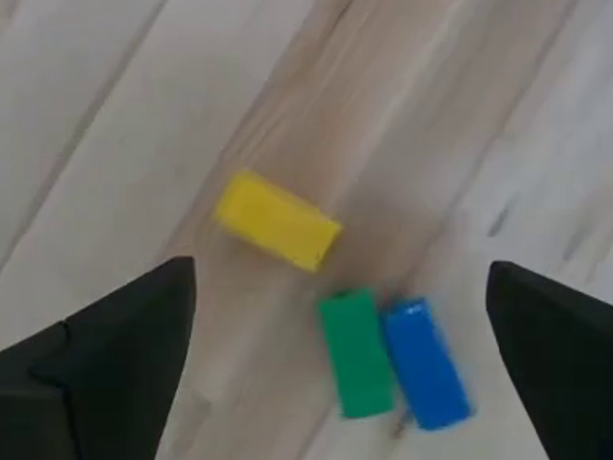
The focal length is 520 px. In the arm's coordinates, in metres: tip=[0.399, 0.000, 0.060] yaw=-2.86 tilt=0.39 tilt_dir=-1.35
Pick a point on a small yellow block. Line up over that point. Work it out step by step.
Small yellow block: at (259, 212)
Going straight down, the gripper lands at: (324, 254)
Gap right in the picture ≈ -0.020 m
Gap up in the picture ≈ 0.013 m
Picture right, in the arm's axes = (cos(yaw), sin(yaw)) = (cos(-2.86), sin(-2.86)) = (-0.961, -0.278)
Picture up, in the arm's axes = (-sin(yaw), cos(yaw)) = (0.278, -0.961)
Move = gap right * picture right + gap up * picture up = -0.020 * (-0.961, -0.278) + 0.013 * (0.278, -0.961) = (0.023, -0.007) m
Goal = tip + move = (0.399, 0.000) + (0.023, -0.007) = (0.422, -0.007) m
Distance to move = sqrt(0.023^2 + (-0.007)^2) = 0.024 m
Already lined up (within 0.02 m)? 0.024 >= 0.02, so no
